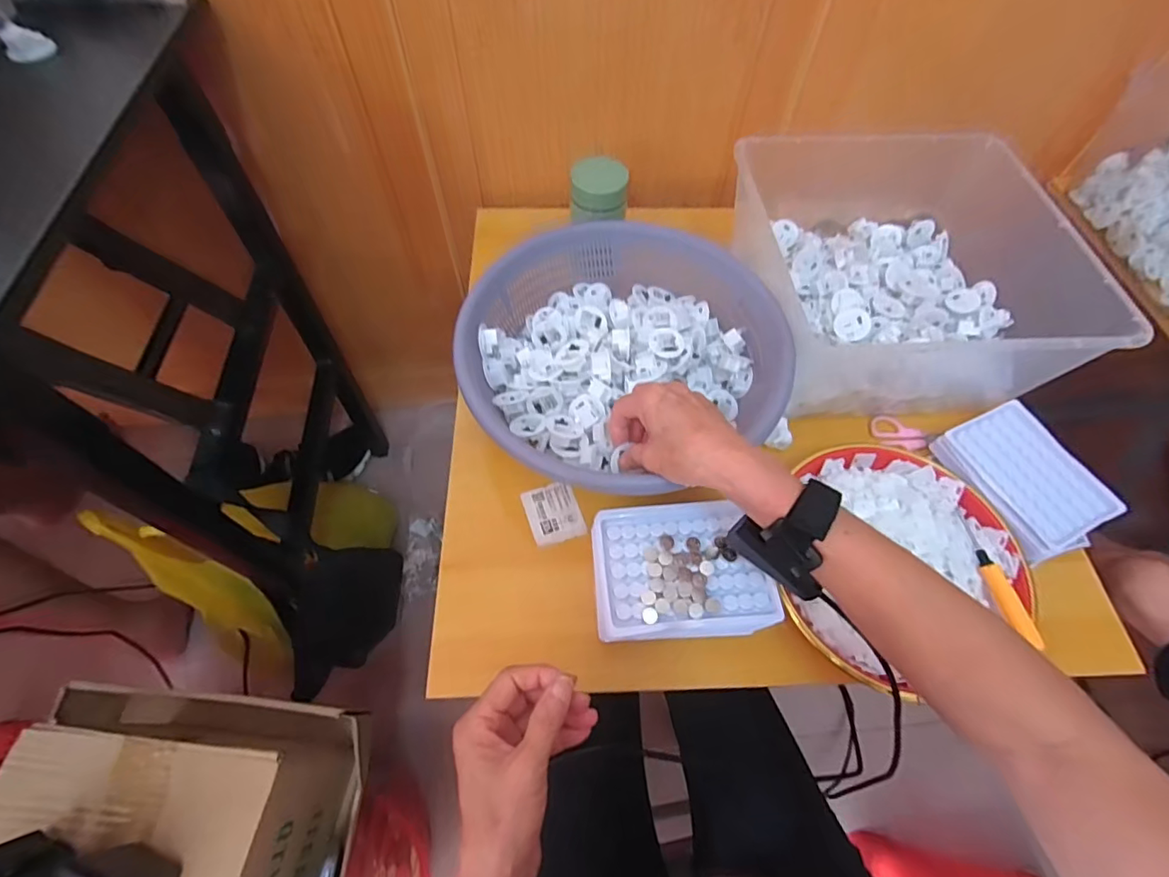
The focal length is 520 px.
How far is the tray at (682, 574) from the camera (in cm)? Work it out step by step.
Edge pixels: (595, 587), (777, 587)
Physical size ≈ 14.2 cm
Apparent size = 777 - 595 = 182 px
Depth = focal length · physical size / apparent size = 520 · 14.2 / 182 = 40.6 cm
